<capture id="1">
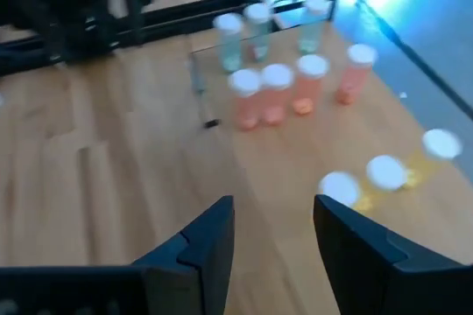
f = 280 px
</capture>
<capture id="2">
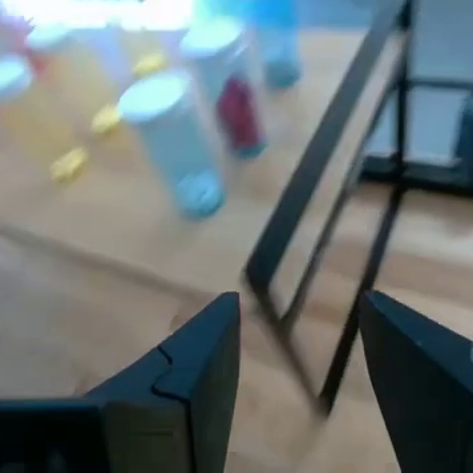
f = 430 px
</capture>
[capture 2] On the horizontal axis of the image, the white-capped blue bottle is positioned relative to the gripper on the left.
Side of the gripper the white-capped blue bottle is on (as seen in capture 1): right
